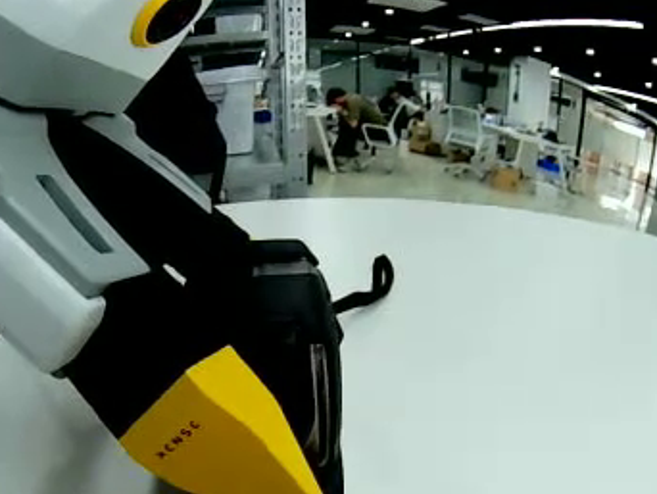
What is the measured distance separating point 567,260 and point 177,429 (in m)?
0.432

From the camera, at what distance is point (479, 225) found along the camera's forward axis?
1.497 feet

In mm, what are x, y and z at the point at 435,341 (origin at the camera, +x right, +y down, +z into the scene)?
(64, 53, 230)

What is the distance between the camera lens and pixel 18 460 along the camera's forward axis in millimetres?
127

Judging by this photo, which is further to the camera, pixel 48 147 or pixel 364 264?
pixel 364 264

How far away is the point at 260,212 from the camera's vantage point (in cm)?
46.8

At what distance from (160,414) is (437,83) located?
20.252 ft

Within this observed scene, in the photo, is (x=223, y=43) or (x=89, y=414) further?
(x=223, y=43)

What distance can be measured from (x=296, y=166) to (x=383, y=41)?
547.7cm

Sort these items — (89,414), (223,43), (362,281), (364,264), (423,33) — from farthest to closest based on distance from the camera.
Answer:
1. (423,33)
2. (223,43)
3. (364,264)
4. (362,281)
5. (89,414)

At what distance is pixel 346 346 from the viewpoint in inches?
8.68

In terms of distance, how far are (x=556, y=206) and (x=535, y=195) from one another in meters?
0.308

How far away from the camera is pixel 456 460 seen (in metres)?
0.148

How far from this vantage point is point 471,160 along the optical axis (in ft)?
14.187

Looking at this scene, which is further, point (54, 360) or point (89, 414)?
point (89, 414)

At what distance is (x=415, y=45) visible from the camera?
5.489 metres

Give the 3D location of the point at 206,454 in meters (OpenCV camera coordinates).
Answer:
(-0.024, 0.041, 0.070)

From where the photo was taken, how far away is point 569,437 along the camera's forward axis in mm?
160

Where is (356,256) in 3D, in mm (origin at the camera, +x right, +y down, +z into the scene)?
(23, 8, 342)

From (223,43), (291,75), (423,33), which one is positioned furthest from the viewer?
(423,33)

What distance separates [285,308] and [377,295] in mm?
169

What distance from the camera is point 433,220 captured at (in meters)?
0.459

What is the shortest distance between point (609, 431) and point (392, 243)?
9.91 inches
